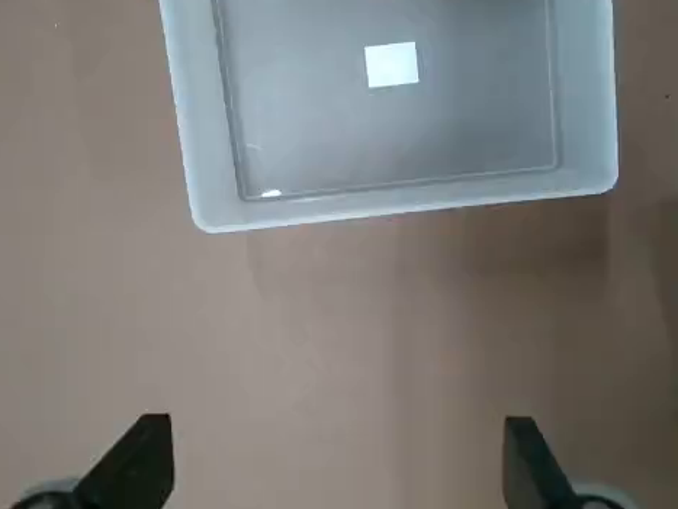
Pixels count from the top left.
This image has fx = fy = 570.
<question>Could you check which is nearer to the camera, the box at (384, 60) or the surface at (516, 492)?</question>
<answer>the surface at (516, 492)</answer>
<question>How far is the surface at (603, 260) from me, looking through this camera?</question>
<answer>about 52.0 centimetres</answer>
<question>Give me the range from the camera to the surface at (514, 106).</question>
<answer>about 50.3 centimetres</answer>
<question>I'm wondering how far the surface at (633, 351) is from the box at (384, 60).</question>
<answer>about 36.8 centimetres</answer>
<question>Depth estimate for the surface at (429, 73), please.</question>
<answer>about 50.3 centimetres</answer>
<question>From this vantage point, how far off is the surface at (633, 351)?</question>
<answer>about 53.3 centimetres</answer>
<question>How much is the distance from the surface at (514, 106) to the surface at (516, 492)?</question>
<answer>about 43.9 centimetres</answer>
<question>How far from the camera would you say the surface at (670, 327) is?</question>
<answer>about 52.6 centimetres</answer>
